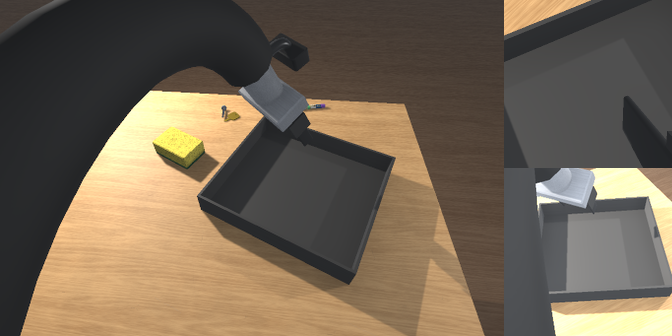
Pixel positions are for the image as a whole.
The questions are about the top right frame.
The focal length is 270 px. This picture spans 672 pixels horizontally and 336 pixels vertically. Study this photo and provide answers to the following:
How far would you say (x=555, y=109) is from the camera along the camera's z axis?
0.941 ft

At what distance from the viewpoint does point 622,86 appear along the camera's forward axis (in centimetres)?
29.9

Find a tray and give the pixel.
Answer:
(591, 77)

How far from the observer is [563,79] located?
0.30 meters

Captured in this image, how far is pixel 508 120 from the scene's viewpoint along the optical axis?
0.28 metres

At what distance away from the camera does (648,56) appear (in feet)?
1.02

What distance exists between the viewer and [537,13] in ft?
1.06
